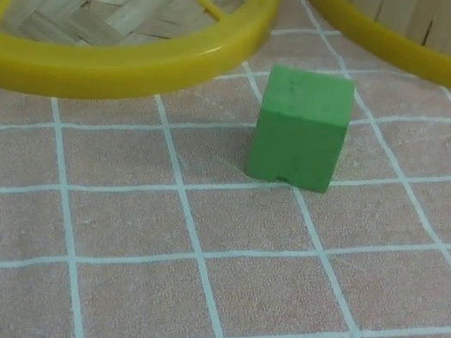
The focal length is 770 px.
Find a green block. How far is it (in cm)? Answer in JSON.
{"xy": [300, 138], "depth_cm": 30.8}
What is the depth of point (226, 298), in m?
0.28
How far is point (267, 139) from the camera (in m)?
0.31
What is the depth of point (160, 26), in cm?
36.6
